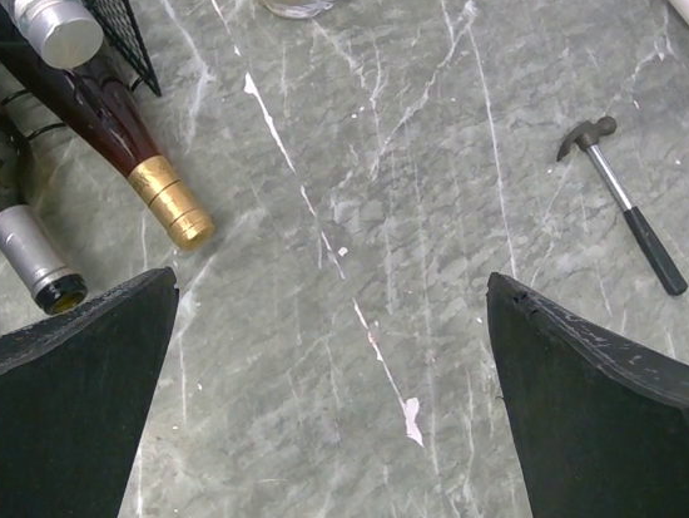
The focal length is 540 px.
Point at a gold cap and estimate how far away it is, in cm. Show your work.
Position in the image: (155, 182)
Edges: (141, 162), (202, 242)
Span in the image = √((202 − 141)² + (242 − 162)²) = 101 px
True span ≈ 6.8 cm
Distance from the camera = focal length × true span / span in the image = 540 × 6.8 / 101 = 36.4 cm
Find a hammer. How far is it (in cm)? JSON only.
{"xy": [586, 132], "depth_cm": 48.1}
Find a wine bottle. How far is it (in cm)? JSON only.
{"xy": [85, 94], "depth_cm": 36.8}
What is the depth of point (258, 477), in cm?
35.9
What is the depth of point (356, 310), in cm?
40.8
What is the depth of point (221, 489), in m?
0.35
